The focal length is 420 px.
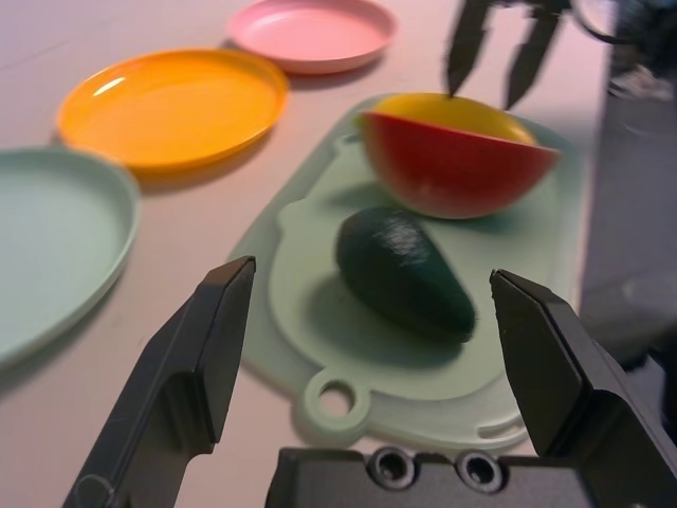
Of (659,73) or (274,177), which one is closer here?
(274,177)

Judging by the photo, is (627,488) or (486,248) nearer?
(627,488)

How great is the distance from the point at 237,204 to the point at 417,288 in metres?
0.161

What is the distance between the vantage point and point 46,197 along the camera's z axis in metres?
0.294

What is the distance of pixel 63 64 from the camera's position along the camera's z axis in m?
0.427

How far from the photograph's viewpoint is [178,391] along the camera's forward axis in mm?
79

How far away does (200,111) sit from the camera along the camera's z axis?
37.8 centimetres

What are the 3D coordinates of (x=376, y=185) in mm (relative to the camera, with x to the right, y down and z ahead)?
(28, -52, 310)

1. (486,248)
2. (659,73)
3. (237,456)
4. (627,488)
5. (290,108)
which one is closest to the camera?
(627,488)

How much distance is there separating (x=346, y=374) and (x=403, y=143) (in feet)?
0.462

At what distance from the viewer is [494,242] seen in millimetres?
270

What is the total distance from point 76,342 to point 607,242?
152.0 centimetres

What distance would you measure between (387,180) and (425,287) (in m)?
0.104

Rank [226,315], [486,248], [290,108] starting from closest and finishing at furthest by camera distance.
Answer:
1. [226,315]
2. [486,248]
3. [290,108]

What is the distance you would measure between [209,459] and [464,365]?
13.0cm

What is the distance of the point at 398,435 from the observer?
0.191 m

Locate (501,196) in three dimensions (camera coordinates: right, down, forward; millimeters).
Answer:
(101, -37, 256)

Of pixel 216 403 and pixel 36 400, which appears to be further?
pixel 36 400

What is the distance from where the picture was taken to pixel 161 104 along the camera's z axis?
387mm

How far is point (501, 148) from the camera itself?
0.792ft

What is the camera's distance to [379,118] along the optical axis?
25.5 centimetres

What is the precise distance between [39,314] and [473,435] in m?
0.239

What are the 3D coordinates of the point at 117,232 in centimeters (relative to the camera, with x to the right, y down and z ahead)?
(-14.4, -1.6, 27.2)
